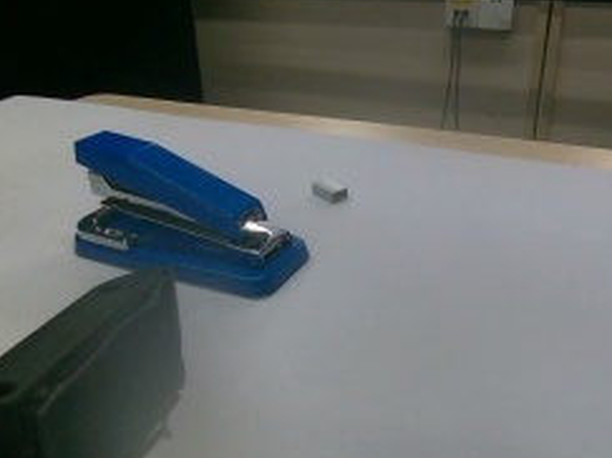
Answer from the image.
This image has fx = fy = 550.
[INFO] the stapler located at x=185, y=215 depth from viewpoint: 29.5 cm
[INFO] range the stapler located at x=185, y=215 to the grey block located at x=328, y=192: 10.4 cm
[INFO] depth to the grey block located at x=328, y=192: 36.3 cm
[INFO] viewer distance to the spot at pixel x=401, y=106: 156.7 cm
